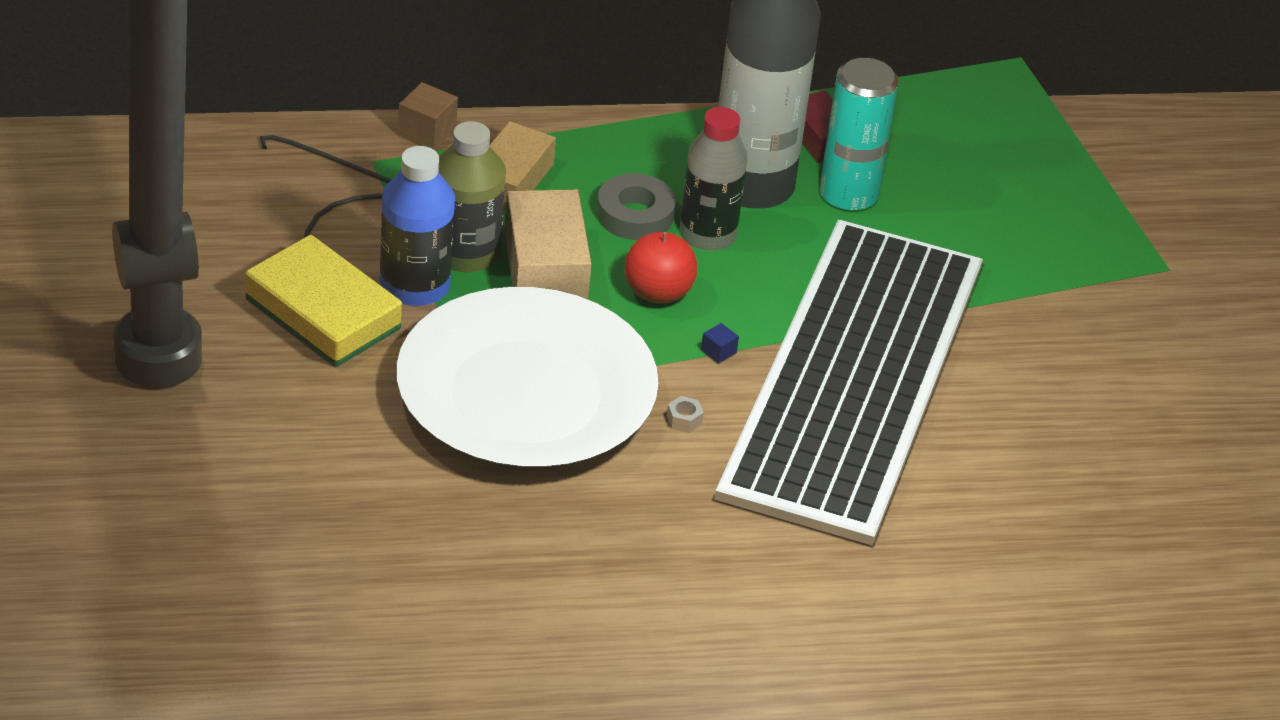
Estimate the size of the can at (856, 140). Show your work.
Actual size ≈ 14.0 cm
Endpoints: (845, 210), (871, 58)
Size in the image = √((871 − 845)² + (210 − 58)²) = 154 px
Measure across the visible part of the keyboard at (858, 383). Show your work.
Actual size ≈ 13.1 cm
Endpoints: (778, 352), (925, 409)
Size in the image = √((925 − 778)² + (409 − 352)²) = 158 px
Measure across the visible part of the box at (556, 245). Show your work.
Actual size ≈ 6.7 cm
Endpoints: (506, 245), (587, 245)
Size in the image = 587 − 506 = 81 px
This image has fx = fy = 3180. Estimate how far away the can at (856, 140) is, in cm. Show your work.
Depth = focal length × actual size ÷ size in the image = 3180 × 14.0 ÷ 154 = 289.1 cm
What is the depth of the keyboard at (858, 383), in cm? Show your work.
Depth = focal length × actual size ÷ size in the image = 3180 × 13.1 ÷ 158 = 263.7 cm
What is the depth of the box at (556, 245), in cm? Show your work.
Depth = focal length × actual size ÷ size in the image = 3180 × 6.7 ÷ 81 = 263.0 cm
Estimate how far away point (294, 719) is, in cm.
230.7
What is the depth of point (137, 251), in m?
2.461
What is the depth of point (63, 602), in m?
2.372
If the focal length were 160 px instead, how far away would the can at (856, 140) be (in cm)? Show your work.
Depth = focal length × actual size ÷ size in the image = 160 × 14.0 ÷ 154 = 14.5 cm
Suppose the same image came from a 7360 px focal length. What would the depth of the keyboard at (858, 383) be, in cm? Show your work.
Depth = focal length × actual size ÷ size in the image = 7360 × 13.1 ÷ 158 = 610.2 cm
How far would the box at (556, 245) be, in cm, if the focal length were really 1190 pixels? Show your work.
Depth = focal length × actual size ÷ size in the image = 1190 × 6.7 ÷ 81 = 98.4 cm
